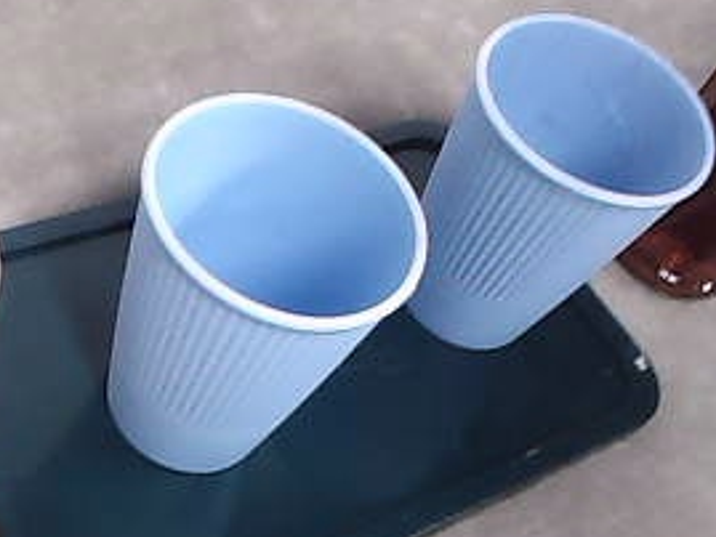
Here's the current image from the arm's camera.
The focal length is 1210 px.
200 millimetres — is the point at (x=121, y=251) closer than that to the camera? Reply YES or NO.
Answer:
NO.
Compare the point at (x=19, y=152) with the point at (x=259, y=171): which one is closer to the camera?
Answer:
The point at (x=259, y=171), by the look of it.
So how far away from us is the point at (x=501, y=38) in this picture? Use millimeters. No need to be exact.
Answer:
I'd say 418 millimetres.
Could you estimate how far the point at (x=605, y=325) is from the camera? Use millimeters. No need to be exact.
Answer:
Around 507 millimetres.
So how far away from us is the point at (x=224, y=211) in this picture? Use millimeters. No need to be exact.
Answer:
It's about 380 millimetres away.
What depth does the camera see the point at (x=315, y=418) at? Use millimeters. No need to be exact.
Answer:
430 millimetres or so.
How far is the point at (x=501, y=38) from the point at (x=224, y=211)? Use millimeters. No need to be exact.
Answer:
It comes to 113 millimetres.
